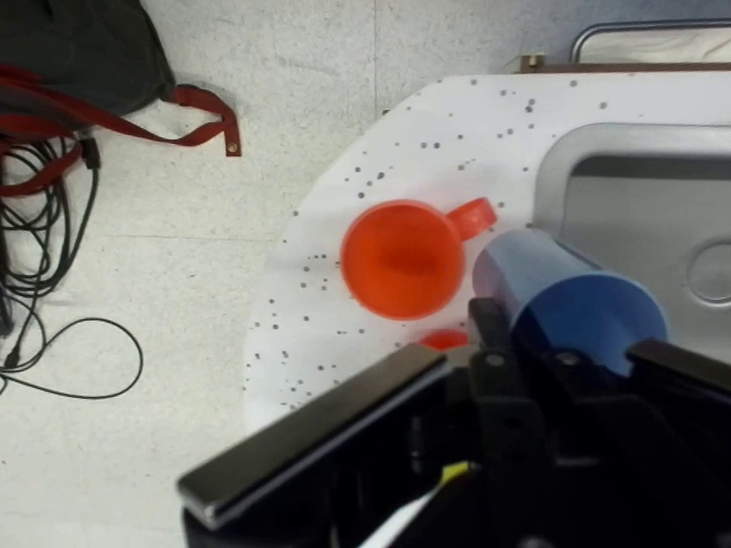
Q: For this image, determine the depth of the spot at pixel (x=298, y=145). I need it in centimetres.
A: 85.9 cm.
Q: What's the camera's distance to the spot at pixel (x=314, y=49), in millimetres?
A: 813 mm.
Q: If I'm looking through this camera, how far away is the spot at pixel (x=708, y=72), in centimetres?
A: 24.1 cm.
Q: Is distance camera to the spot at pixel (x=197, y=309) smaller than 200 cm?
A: Yes.
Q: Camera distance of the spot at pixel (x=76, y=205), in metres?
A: 0.962 m.
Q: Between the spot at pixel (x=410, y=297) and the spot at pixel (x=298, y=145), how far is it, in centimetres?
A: 68.0 cm.
